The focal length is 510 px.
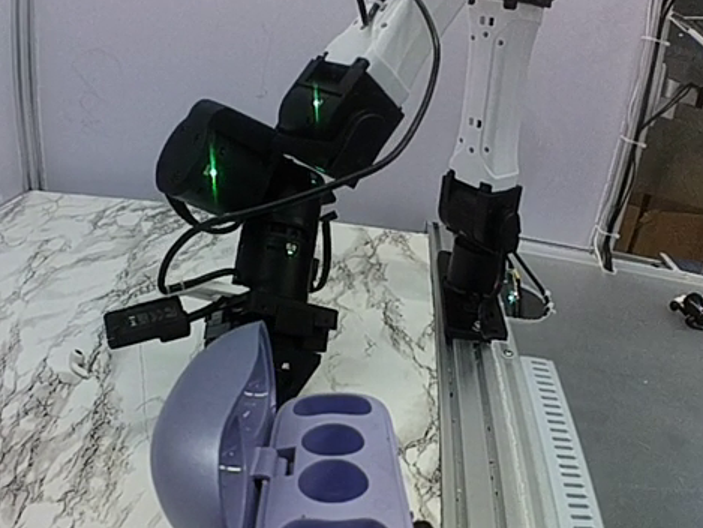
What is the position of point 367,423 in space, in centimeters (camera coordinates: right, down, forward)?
(0.4, 3.5, 10.6)

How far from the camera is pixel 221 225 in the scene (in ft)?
1.113

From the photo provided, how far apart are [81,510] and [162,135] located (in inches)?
25.37

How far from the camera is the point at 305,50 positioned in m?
0.702

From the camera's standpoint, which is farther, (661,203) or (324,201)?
(661,203)

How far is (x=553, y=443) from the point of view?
1.280 feet

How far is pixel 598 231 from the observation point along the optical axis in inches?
29.86

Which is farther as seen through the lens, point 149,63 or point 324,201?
point 149,63

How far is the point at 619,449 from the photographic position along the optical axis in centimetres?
38.7

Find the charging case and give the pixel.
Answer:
[329, 497]

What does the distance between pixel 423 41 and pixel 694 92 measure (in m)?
0.567

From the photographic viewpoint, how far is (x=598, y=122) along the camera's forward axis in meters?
0.689

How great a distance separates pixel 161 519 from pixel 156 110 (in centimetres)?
66.4

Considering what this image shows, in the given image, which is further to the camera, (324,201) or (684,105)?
(684,105)

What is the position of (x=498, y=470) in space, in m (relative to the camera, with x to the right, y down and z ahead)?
(0.115, 0.159, 0.360)

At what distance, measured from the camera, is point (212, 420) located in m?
0.074

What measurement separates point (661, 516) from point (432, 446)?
20.3cm

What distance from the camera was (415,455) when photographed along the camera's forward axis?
1.199 ft
